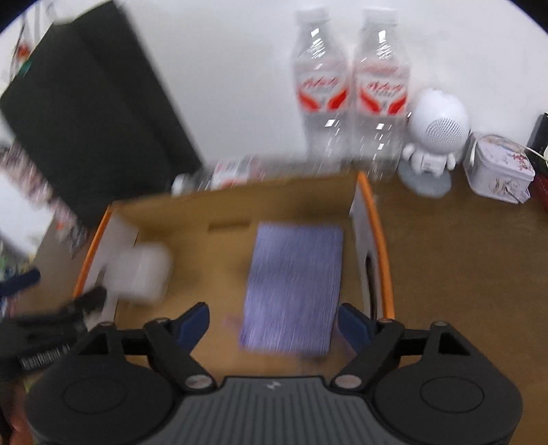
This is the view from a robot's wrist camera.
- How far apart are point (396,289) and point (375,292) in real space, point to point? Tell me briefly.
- Around 7.2 cm.
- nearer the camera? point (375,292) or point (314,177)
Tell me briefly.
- Closer: point (375,292)
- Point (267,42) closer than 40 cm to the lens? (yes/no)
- Yes
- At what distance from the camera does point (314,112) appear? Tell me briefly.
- Close to 25.8 cm.
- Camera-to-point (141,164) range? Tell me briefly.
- Looks like 29.1 cm.
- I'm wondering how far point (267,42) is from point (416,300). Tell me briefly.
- Looks like 35.0 cm.
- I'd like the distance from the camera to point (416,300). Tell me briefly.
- Approximately 24.1 cm.
